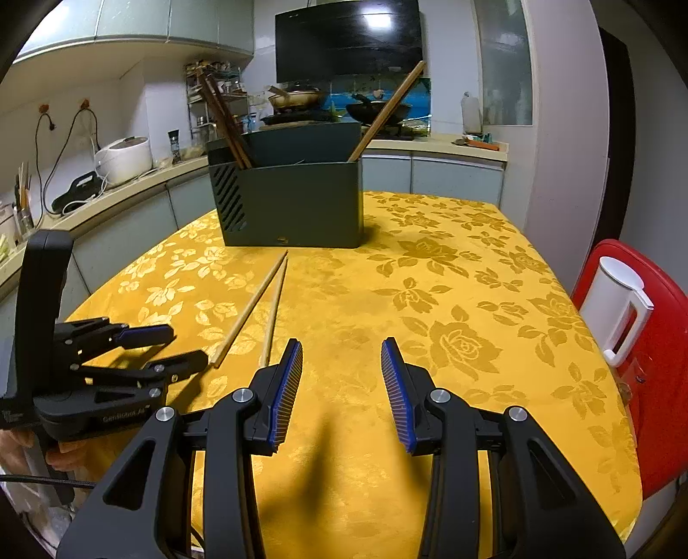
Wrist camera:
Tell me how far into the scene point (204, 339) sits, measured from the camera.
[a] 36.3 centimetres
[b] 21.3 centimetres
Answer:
[b] 21.3 centimetres
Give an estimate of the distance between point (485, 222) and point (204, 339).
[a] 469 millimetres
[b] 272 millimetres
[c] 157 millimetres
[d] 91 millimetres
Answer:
[a] 469 millimetres
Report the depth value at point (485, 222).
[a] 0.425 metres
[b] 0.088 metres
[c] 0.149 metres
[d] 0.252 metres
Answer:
[a] 0.425 metres
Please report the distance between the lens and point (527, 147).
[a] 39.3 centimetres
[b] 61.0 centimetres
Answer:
[b] 61.0 centimetres
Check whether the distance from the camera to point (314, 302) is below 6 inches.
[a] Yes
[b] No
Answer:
[b] No
